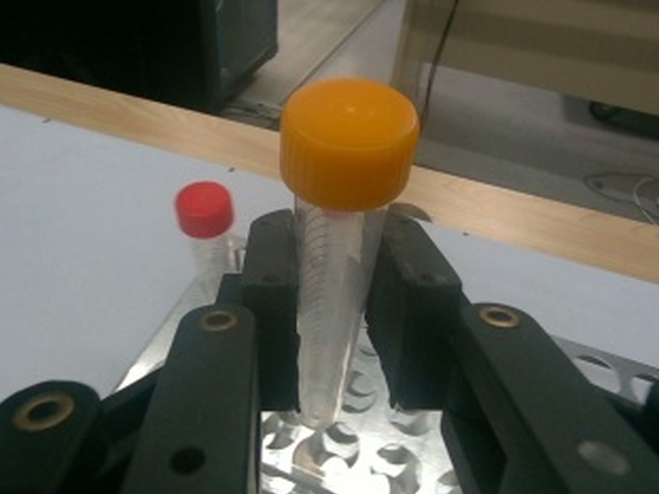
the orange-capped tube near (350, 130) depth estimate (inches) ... 2.3
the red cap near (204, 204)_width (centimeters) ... 2.0
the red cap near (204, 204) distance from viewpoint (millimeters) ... 167
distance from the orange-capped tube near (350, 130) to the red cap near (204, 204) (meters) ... 0.115
